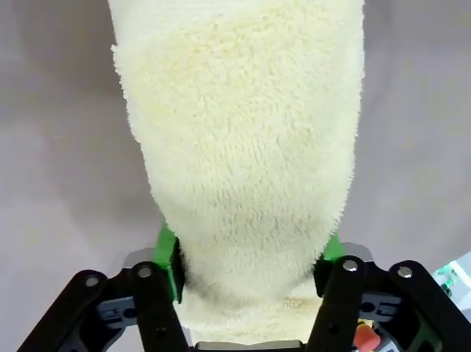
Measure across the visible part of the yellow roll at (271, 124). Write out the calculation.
True size ≈ 7.0 cm
Edges: (143, 157), (359, 103)
Size in the image = √((359 − 143)² + (157 − 103)²) = 223 px
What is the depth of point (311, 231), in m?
0.112
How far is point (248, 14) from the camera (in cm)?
8.4
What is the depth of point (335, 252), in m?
0.116
